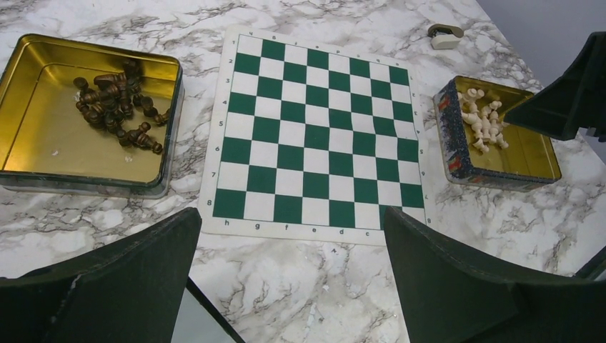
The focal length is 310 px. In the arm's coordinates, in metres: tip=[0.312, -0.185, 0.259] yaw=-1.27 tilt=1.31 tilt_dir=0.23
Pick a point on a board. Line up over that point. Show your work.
Board: pixel (314, 162)
Where the gripper would land: (248, 276)
Gap right in the image ≈ 0.082 m
Gap up in the image ≈ 0.155 m
Image right, in the arm's axes = (cos(yaw), sin(yaw)) = (cos(-1.27), sin(-1.27)) = (0.296, -0.955)
Image up, in the arm's axes = (-sin(yaw), cos(yaw)) = (0.955, 0.296)
Move = gap right * image right + gap up * image up = 0.082 * (0.296, -0.955) + 0.155 * (0.955, 0.296) = (0.172, -0.032) m
Target = tip + move = (0.312, -0.185) + (0.172, -0.032) = (0.484, -0.217) m
Distance to move = sqrt(0.172^2 + (-0.032)^2) = 0.175 m
Lined up to begin with (within 0.02 m)? 0.175 >= 0.02, so no
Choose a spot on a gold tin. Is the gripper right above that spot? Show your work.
Gold tin: pixel (63, 157)
Where the gripper would land: (248, 276)
Gap right in the image ≈ -0.221 m
Gap up in the image ≈ 0.125 m
Image right, in the arm's axes = (cos(yaw), sin(yaw)) = (cos(-1.27), sin(-1.27)) = (0.296, -0.955)
Image up, in the arm's axes = (-sin(yaw), cos(yaw)) = (0.955, 0.296)
Move = gap right * image right + gap up * image up = -0.221 * (0.296, -0.955) + 0.125 * (0.955, 0.296) = (0.054, 0.248) m
Target = tip + move = (0.312, -0.185) + (0.054, 0.248) = (0.366, 0.063) m
Distance to move = sqrt(0.054^2 + 0.248^2) = 0.254 m
Lined up (within 0.02 m)? 0.254 >= 0.02, so no
